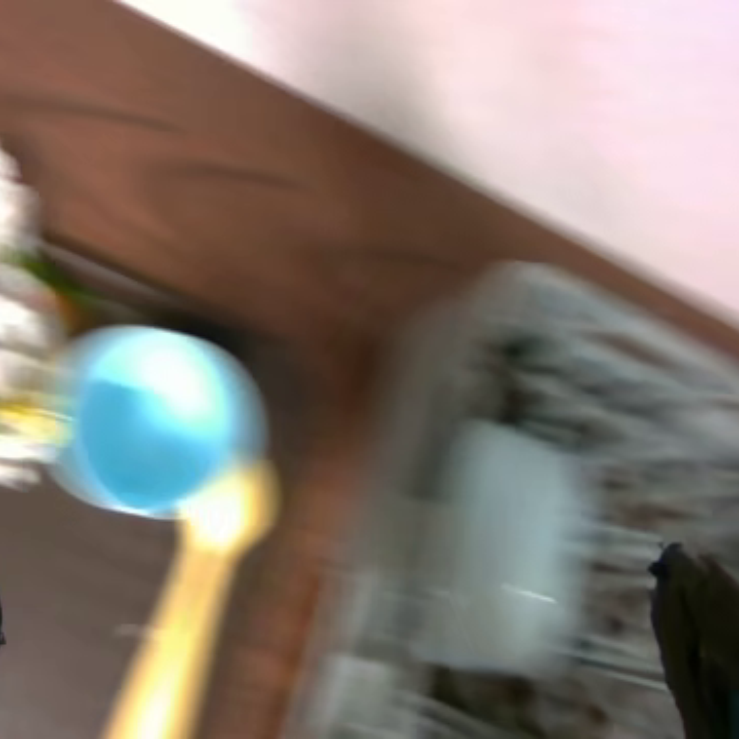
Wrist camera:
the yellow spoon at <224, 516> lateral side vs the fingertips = Left.
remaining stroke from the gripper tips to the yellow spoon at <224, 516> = 8.3 in.
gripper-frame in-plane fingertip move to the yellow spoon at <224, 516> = 1.8 in to the left, 5.7 in down.
